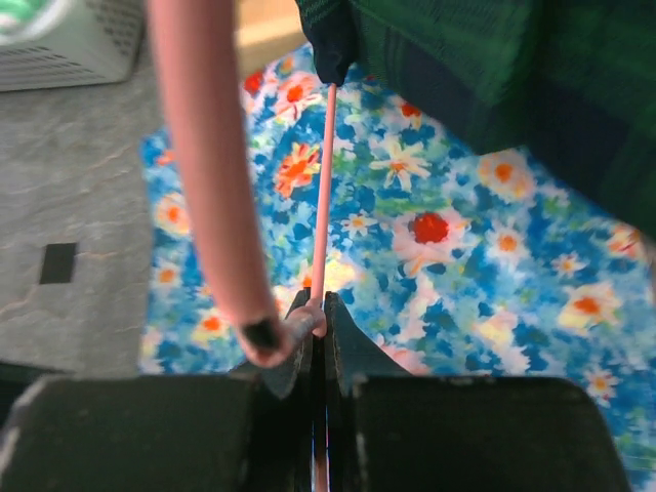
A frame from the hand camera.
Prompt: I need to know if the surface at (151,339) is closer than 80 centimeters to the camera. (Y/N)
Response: Y

